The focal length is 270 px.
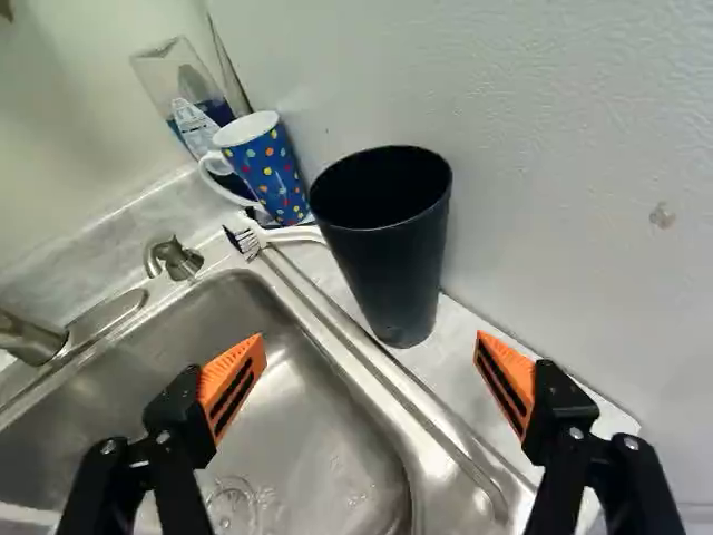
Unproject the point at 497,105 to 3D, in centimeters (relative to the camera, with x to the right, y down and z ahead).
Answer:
(7.1, -9.4, 14.4)

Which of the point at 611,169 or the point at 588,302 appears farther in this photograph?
the point at 588,302

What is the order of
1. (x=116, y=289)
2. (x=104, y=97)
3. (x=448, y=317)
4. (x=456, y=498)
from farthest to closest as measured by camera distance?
1. (x=116, y=289)
2. (x=104, y=97)
3. (x=448, y=317)
4. (x=456, y=498)

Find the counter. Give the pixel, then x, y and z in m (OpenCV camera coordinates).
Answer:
[448,361], at (0.078, 0.081, 0.256)

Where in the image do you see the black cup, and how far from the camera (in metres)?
[384,251], 0.150 metres

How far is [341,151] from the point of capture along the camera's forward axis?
0.291m

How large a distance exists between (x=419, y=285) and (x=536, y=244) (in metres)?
0.082

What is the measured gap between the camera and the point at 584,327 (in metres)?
0.189

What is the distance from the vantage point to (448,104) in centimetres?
16.4

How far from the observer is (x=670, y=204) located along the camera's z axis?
4.46 inches

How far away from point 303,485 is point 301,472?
0.017m

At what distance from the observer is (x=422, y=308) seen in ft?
0.713

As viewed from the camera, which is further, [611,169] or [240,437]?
[240,437]

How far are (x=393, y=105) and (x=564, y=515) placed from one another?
23.6 centimetres

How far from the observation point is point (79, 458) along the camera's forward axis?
1.229ft

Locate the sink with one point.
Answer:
[306, 414]

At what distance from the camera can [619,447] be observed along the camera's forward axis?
98mm

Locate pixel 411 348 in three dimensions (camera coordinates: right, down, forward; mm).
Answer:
(45, 71, 270)

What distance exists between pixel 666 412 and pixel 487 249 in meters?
0.167

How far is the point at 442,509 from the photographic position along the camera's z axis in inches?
7.61
